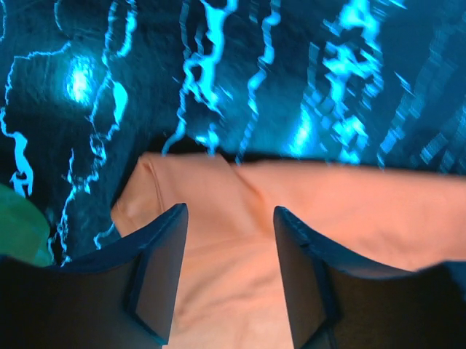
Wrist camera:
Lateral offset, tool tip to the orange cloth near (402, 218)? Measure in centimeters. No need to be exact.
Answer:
Estimate: 18 centimeters right.
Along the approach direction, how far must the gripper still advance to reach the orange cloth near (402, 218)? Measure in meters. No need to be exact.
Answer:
0.08 meters along the approach axis.
